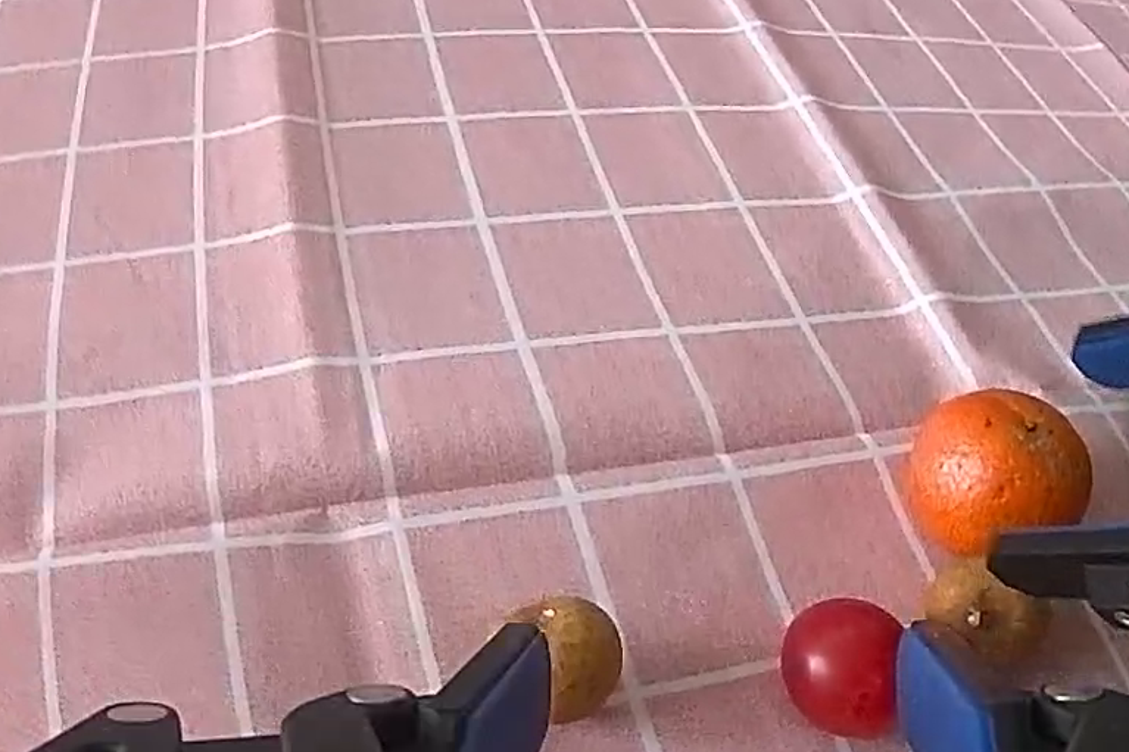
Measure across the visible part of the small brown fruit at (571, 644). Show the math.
Physical size: about 2.3 cm
Edges: (552, 597), (598, 708)
Apparent size = sqrt((598 - 552)^2 + (708 - 597)^2) = 120 px
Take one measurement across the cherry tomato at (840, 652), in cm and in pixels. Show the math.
Physical size: about 2.7 cm
Edges: (833, 733), (845, 598)
Apparent size = sqrt((845 - 833)^2 + (733 - 598)^2) = 136 px
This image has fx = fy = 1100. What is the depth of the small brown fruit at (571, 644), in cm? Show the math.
Distance = focal length * physical size / apparent size = 1100 * 2.3 / 120 = 21.1 cm
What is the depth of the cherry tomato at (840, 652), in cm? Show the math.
Distance = focal length * physical size / apparent size = 1100 * 2.7 / 136 = 21.8 cm
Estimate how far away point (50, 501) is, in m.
0.202
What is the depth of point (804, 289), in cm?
30.3
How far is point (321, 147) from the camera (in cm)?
29.0
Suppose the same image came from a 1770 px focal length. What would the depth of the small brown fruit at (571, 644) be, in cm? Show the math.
Distance = focal length * physical size / apparent size = 1770 * 2.3 / 120 = 33.9 cm
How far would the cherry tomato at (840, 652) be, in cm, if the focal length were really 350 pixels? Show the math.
Distance = focal length * physical size / apparent size = 350 * 2.7 / 136 = 6.9 cm
